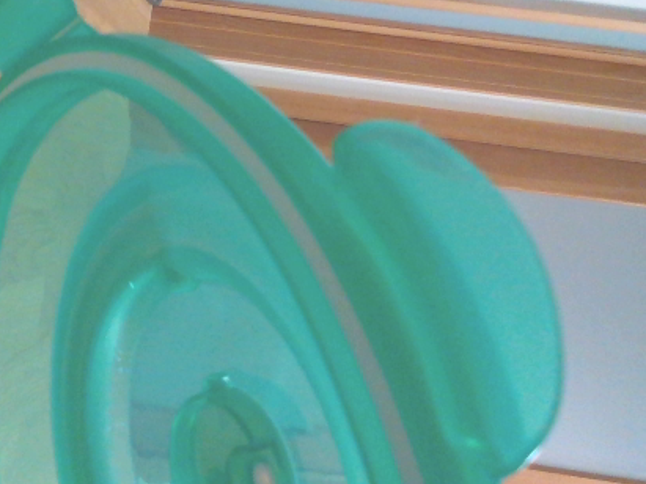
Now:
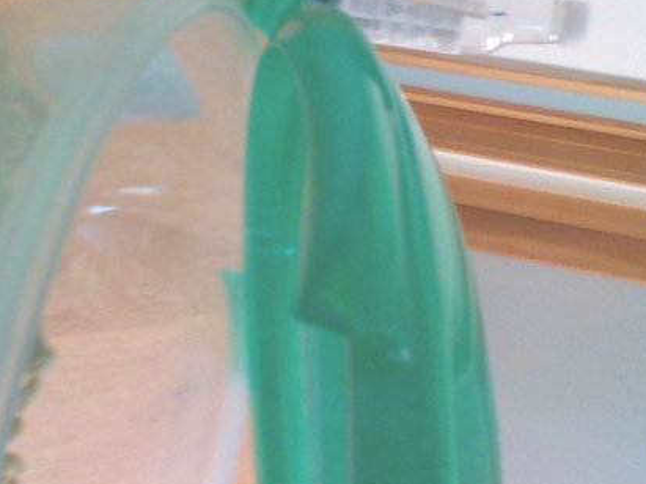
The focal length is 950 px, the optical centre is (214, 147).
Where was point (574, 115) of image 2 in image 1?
[416, 25]
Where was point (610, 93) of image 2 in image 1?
[437, 5]
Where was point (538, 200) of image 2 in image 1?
[385, 110]
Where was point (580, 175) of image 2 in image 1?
[423, 84]
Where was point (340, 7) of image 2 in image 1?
out of view
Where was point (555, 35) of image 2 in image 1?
out of view
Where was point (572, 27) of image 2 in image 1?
out of view
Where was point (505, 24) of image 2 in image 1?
out of view
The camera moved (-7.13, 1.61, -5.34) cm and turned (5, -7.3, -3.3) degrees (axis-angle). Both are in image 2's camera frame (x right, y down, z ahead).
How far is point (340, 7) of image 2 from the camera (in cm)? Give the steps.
In image 1: out of view, so can't triangulate
Estimated depth ≈ 69.7 cm
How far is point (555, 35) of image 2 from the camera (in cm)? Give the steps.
In image 1: out of view, so can't triangulate
Estimated depth ≈ 68.9 cm
